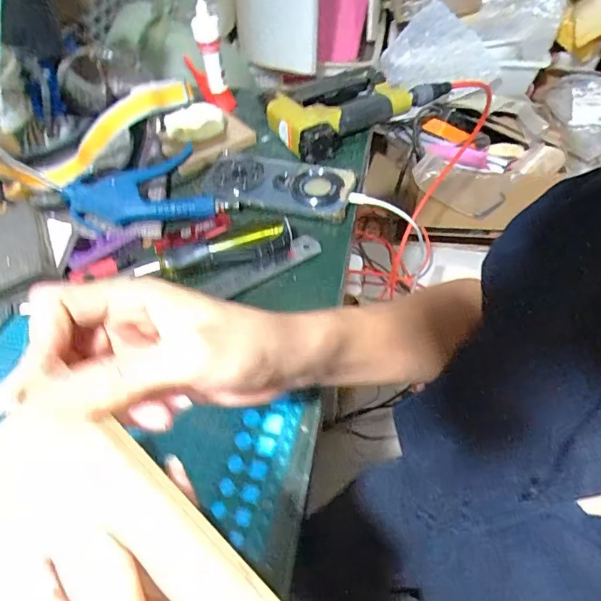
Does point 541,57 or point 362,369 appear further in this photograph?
point 541,57

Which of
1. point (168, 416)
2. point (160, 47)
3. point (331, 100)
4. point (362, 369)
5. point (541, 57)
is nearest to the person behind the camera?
point (168, 416)

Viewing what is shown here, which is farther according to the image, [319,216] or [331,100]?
[331,100]

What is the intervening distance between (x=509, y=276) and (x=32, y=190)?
0.462m

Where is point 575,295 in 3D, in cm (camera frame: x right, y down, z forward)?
(16.5, -0.3, 27.1)

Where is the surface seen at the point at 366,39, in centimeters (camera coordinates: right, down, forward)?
(18.6, -73.4, 127.5)

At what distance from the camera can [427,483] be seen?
372 mm

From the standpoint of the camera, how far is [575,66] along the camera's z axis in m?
1.248

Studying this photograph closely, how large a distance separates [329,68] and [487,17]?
0.431 metres

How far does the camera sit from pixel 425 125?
1144 mm

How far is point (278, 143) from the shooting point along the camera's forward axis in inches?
21.79

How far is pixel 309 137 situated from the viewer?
51.3cm

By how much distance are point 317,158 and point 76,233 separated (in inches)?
11.06

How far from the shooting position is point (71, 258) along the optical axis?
426 millimetres

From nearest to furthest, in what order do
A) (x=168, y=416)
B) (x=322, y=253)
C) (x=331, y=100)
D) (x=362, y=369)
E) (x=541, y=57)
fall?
(x=168, y=416), (x=362, y=369), (x=322, y=253), (x=331, y=100), (x=541, y=57)

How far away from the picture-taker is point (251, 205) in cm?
48.5

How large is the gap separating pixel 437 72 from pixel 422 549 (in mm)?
1162

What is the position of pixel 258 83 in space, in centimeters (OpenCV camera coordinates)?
(-11.9, -61.7, 128.8)

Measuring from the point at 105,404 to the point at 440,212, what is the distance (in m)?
1.139

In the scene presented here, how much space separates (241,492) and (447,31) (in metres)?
1.269

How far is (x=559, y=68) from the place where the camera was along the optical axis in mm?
1228

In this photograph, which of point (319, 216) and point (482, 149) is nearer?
point (319, 216)

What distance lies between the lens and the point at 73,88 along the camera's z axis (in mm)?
573
